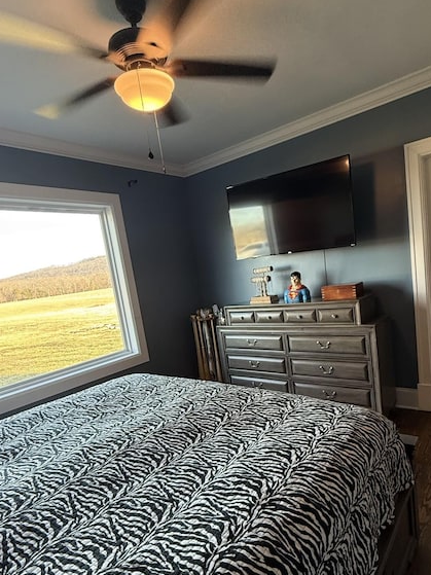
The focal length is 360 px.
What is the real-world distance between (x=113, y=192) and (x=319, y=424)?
117 inches

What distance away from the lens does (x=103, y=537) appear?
3.08 feet

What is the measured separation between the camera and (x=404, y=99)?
276 centimetres

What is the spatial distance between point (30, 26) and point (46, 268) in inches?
72.1

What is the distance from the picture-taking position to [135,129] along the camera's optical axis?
308 cm

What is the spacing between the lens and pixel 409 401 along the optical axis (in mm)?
2890

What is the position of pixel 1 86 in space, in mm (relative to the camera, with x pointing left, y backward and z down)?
(1208, -2328, -1127)

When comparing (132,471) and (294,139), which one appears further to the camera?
(294,139)

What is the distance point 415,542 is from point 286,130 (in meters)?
3.17

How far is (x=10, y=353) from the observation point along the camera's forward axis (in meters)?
2.96

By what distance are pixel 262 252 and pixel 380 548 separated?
2.54 meters

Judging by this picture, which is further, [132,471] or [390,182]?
[390,182]

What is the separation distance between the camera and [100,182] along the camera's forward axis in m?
3.51

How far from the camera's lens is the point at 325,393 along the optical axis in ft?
9.39

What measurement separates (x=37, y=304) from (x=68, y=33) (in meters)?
1.99

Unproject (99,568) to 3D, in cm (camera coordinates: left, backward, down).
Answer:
(28, -83, 67)

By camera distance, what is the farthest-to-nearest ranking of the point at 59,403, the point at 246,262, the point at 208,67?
the point at 246,262, the point at 59,403, the point at 208,67

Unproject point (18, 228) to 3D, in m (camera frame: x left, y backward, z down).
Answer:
(1.56, -3.12, -0.44)

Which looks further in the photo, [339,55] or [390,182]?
[390,182]

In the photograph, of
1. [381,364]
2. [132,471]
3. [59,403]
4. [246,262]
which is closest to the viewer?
[132,471]

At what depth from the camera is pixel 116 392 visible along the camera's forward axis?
2.25 meters

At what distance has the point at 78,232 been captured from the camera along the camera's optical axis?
346cm

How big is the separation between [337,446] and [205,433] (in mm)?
552
